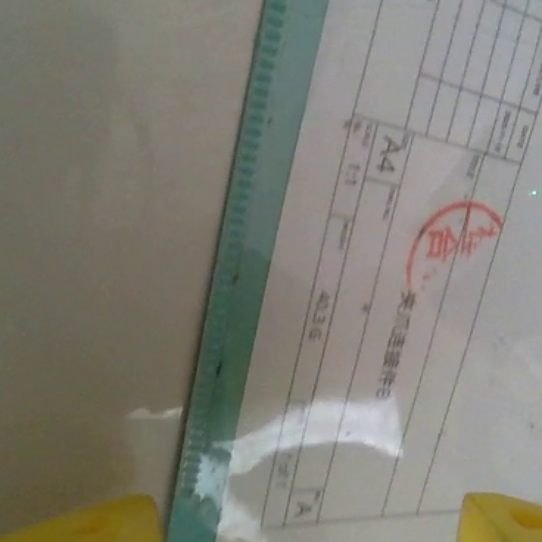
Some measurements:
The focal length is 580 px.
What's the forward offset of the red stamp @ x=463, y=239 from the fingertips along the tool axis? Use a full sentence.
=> Moving straight along its axis, the tool tip reaches the level of the red stamp @ x=463, y=239 after 3.8 centimetres.
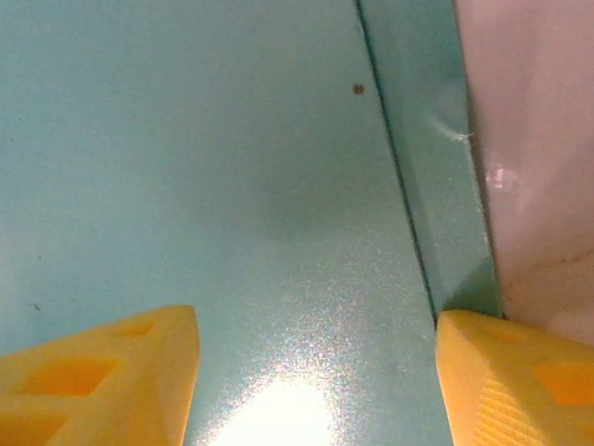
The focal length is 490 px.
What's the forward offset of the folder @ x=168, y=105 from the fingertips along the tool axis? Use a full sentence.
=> Moving straight along its axis, the tool tip reaches the level of the folder @ x=168, y=105 after 2.2 centimetres.
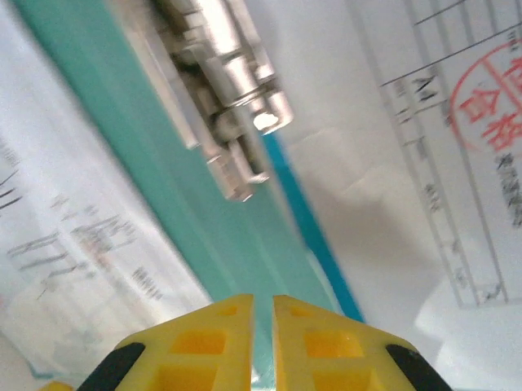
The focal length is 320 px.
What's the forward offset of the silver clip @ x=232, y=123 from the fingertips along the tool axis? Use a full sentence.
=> Moving straight along its axis, the tool tip reaches the level of the silver clip @ x=232, y=123 after 2.4 centimetres.
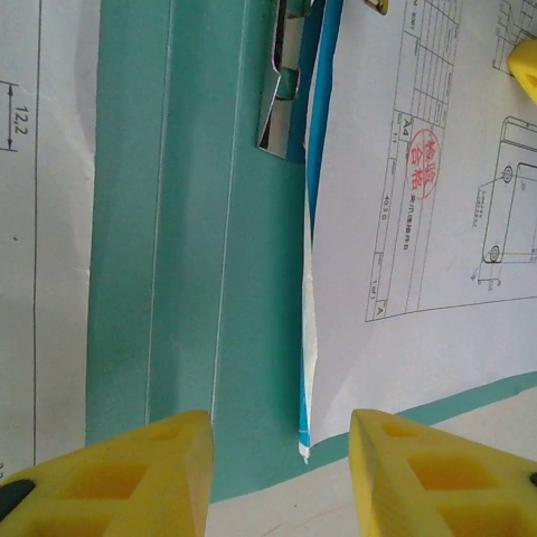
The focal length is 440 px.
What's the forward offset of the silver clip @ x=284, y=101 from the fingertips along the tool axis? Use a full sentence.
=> Moving straight along its axis, the tool tip reaches the level of the silver clip @ x=284, y=101 after 6.1 centimetres.
